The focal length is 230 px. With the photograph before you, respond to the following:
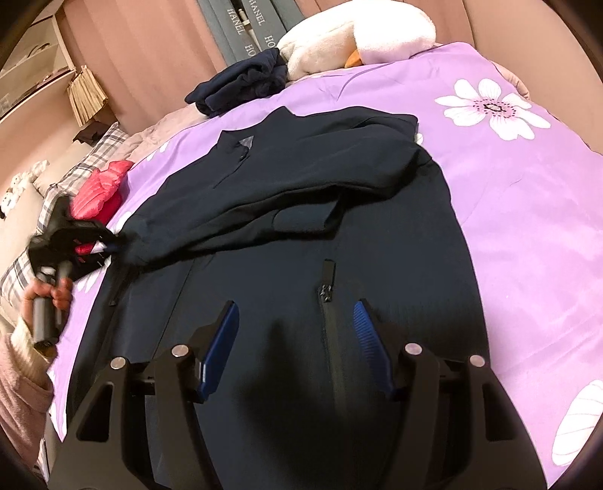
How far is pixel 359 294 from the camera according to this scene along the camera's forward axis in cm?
15.1

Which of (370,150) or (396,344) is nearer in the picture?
(396,344)

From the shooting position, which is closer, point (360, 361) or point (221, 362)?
point (221, 362)

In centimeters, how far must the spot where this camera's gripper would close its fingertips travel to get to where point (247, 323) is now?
6.1

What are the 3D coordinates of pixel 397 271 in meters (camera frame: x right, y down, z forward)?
(0.068, 0.018, 0.151)

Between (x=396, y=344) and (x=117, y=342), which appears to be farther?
(x=117, y=342)

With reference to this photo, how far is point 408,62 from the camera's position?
0.375m

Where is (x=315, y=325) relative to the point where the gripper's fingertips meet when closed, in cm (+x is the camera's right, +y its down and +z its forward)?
(1.0, 1.7, 2.0)

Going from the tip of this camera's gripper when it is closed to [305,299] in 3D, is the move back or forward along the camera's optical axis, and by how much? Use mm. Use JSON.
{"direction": "forward", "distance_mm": 36}

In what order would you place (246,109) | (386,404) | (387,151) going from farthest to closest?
1. (246,109)
2. (387,151)
3. (386,404)

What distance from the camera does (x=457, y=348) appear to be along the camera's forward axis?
103 millimetres

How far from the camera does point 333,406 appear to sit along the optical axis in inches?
4.36

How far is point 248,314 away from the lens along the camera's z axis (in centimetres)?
17.4

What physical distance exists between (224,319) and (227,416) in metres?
0.090

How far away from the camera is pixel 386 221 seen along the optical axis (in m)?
0.181

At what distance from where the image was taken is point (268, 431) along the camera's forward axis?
11.0cm

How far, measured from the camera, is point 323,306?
0.156 metres

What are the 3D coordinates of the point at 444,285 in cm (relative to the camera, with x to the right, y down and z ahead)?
(9.6, 2.6, 12.9)

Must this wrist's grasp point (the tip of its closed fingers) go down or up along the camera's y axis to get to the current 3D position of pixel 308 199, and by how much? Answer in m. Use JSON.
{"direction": "up", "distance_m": 0.079}

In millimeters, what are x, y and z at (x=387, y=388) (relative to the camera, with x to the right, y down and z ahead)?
(30, 49, 65)

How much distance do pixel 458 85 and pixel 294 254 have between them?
20.12 inches

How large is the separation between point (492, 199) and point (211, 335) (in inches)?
9.74

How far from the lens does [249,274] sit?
0.199 metres

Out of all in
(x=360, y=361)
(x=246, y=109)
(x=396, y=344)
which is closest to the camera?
(x=396, y=344)

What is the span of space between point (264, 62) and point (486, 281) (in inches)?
23.77

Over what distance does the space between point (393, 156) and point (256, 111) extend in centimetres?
44.1

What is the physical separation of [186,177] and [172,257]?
0.812ft
